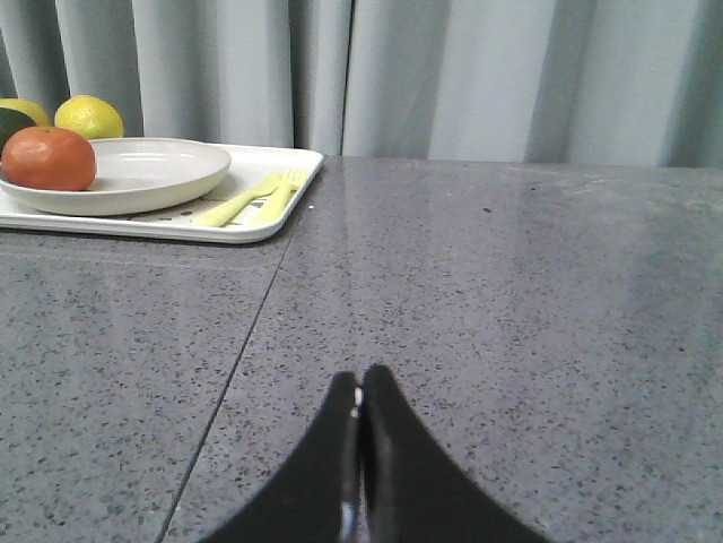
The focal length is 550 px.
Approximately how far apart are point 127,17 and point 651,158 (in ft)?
2.221

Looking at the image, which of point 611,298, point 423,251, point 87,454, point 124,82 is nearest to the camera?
point 87,454

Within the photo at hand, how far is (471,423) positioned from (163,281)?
8.71 inches

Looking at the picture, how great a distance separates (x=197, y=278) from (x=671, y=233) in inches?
15.53

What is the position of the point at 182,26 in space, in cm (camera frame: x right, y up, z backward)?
(-21.2, 27.9, -67.7)

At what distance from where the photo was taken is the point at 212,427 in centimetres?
24.2

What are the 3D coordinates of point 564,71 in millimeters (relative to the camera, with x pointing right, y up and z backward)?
(250, 226, -679)

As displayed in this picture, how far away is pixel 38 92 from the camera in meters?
0.705

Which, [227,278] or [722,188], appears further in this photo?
[722,188]

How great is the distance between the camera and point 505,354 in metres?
0.301

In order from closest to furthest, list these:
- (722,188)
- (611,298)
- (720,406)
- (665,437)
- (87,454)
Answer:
(87,454), (665,437), (720,406), (611,298), (722,188)

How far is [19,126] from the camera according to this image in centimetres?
55.2

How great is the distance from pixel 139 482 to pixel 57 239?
27.6cm

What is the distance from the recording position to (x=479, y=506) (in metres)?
0.067

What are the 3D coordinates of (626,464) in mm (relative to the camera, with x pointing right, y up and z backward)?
(110, -84, -230)

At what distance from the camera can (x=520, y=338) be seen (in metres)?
0.316

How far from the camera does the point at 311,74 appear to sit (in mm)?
684

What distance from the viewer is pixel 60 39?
27.49 inches

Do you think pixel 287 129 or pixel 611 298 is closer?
pixel 611 298

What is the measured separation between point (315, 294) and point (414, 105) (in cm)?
42.5

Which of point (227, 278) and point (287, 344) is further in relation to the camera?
point (227, 278)

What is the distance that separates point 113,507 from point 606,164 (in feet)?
2.254

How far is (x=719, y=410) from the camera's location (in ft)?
0.866
